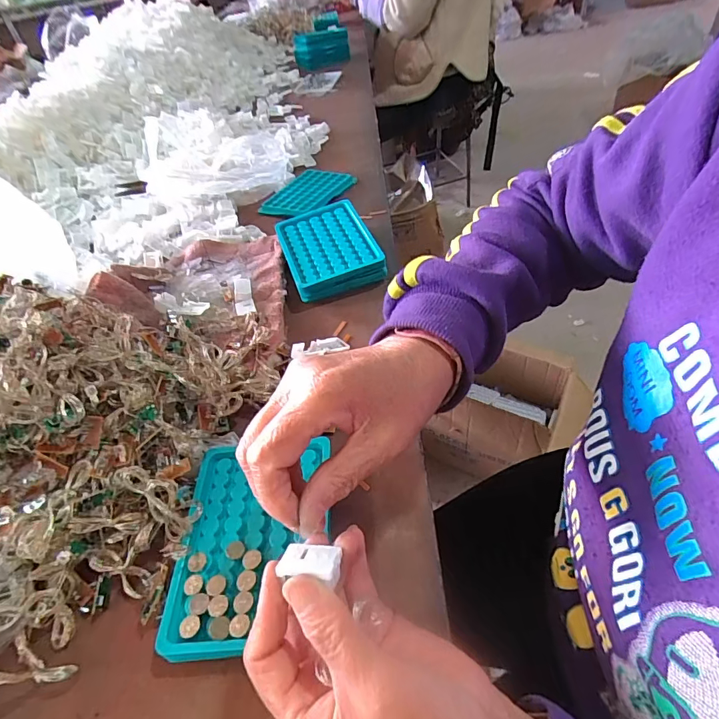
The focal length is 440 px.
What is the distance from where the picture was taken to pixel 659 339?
0.724 ft

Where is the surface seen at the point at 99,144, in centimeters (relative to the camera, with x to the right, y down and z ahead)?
(-45.8, -37.8, 77.1)

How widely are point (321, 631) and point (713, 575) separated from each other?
15.7cm

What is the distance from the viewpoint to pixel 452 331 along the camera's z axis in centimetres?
24.1

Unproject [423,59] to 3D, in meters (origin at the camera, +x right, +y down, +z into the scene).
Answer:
(0.212, -1.002, 1.460)

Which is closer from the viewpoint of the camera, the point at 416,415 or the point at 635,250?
the point at 416,415

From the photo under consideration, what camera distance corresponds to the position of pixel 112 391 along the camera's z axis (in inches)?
12.32

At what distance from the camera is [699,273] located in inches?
8.06

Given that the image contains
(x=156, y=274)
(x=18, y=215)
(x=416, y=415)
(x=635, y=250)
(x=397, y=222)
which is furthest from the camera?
(x=397, y=222)

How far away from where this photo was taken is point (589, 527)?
25.3 centimetres

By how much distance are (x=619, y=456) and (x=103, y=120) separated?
95.0 cm

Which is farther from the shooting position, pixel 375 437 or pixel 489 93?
pixel 489 93

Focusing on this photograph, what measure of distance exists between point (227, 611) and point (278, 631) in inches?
2.68

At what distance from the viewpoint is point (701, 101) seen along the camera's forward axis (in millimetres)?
204

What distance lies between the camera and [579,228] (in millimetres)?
296

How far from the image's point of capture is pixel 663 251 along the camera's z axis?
224 mm

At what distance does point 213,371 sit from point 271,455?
183mm

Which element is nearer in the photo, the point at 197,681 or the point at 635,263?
the point at 197,681

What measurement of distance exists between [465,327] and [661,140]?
0.14 meters

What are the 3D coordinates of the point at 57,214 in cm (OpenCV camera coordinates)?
(-45.7, -21.9, 66.2)

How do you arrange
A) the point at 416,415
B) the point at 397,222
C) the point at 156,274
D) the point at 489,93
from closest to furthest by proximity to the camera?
1. the point at 416,415
2. the point at 156,274
3. the point at 397,222
4. the point at 489,93

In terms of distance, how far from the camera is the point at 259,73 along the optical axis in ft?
3.57

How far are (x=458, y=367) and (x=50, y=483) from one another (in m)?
0.28
